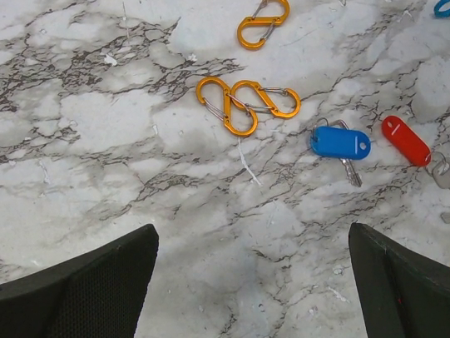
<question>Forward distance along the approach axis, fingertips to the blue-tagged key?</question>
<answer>approximately 0.100 metres</answer>
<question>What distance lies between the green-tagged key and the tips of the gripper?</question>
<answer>This image doesn't seem to have a green-tagged key in it.</answer>
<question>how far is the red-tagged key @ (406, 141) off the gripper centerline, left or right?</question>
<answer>0.114 metres to the right</answer>
